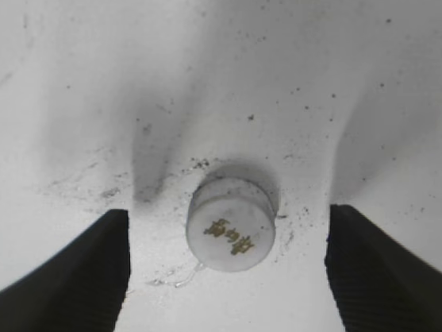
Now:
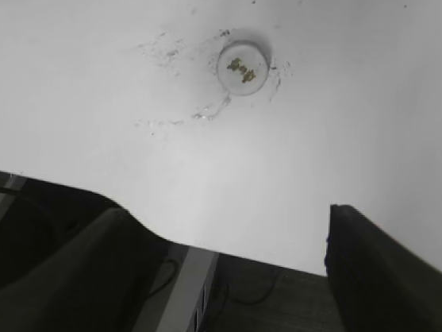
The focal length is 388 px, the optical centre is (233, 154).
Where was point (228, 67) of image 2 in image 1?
[207, 231]
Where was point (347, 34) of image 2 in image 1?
[411, 170]
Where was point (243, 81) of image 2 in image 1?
[232, 252]
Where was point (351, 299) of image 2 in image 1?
on the gripper
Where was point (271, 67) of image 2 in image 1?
[279, 215]
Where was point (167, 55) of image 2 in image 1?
[102, 195]
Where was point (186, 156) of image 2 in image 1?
out of view
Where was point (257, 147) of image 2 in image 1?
[254, 324]
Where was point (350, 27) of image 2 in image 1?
[416, 160]
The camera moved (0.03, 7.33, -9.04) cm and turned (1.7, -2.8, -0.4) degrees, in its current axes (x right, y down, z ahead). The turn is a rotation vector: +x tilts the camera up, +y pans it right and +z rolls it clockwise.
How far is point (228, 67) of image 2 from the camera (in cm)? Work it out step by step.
Match in image 1: (207, 231)
Lens distortion: small
Corrected for the turn = (207, 231) rotated by (-1.7, 2.8, 0.4) degrees = (225, 243)
Shift in y = 243 - 67 = 176 px
Pixels from centre = 243 - 154 = 89 px
Depth = (focal length · move down - pixels from centre · move ahead) / shift = (388 · 7.33 - 89 · (-9.04)) / 176 = (2844.04 - (-804.56)) / 176 = 3648.6 / 176 = 20.7 cm
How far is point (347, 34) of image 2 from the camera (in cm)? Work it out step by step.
Match in image 1: (411, 170)
Lens distortion: small
Corrected for the turn = (411, 170) rotated by (-1.7, 2.8, 0.4) degrees = (435, 183)
Shift in y = 183 - 34 = 149 px
Pixels from centre = 183 - 154 = 29 px
Depth = (focal length · move down - pixels from centre · move ahead) / shift = (388 · 7.33 - 29 · (-9.04)) / 149 = (2844.04 - (-262.16)) / 149 = 3106.2 / 149 = 20.8 cm
